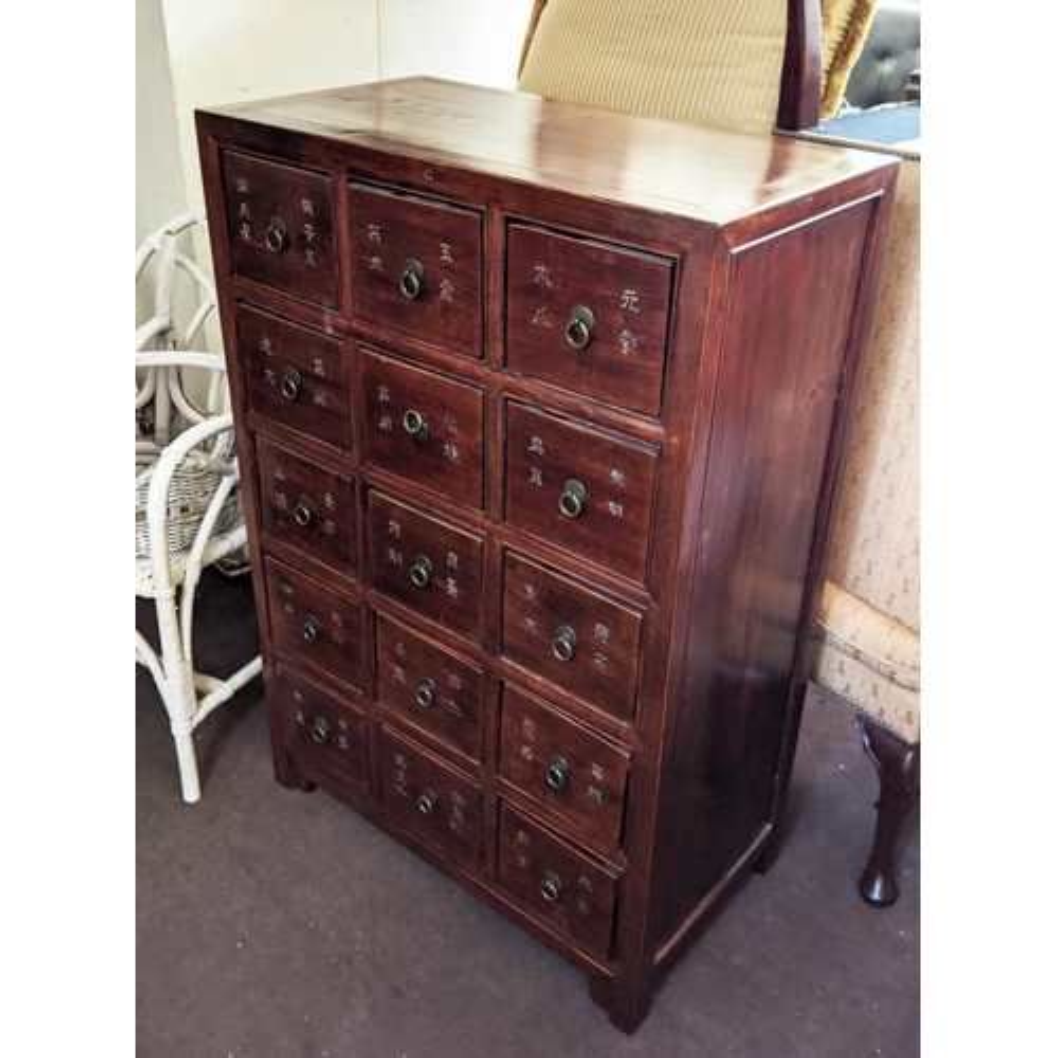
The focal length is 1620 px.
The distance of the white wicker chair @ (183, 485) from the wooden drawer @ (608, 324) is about 0.88m.
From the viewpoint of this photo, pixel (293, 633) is 2.14m away.
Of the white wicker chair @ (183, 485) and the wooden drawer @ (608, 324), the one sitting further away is the white wicker chair.
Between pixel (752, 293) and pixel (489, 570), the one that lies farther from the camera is pixel (489, 570).
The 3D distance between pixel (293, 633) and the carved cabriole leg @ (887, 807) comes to 0.80m.
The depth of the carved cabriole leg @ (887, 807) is 2.09m.
